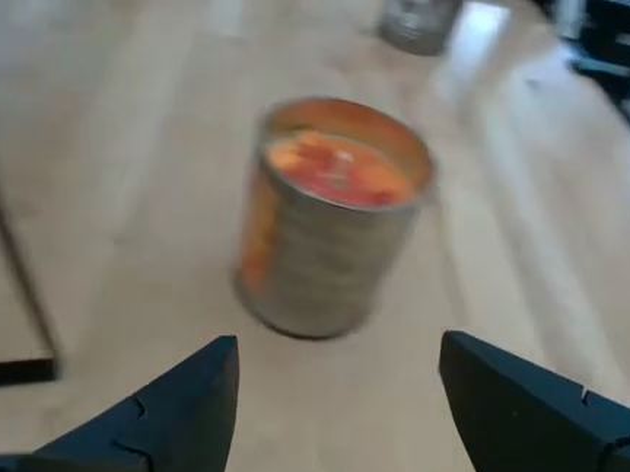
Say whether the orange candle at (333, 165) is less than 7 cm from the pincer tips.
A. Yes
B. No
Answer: B
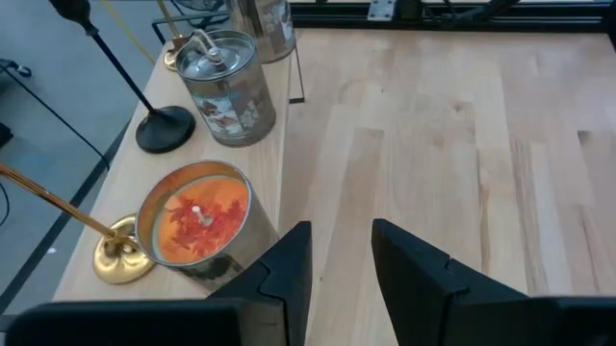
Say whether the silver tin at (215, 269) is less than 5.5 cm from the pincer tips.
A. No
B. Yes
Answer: A
